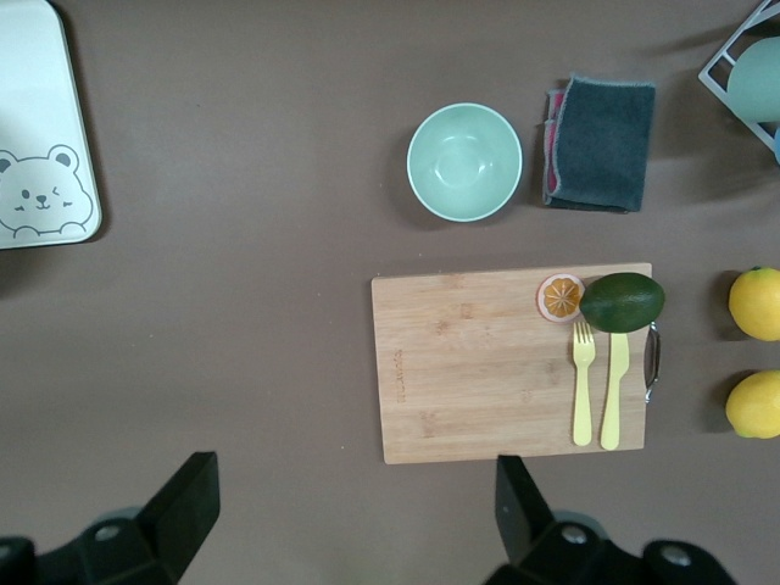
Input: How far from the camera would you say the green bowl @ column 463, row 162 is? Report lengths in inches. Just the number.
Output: 20.8
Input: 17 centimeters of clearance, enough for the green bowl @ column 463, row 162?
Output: Yes.
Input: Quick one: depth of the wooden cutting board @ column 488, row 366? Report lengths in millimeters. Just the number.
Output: 572
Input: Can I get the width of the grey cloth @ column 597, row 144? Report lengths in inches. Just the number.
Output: 4.7
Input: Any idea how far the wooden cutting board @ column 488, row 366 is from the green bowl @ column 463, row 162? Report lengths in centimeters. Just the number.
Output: 24.2
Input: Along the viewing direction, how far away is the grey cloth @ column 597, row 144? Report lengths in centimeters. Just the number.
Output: 51.7
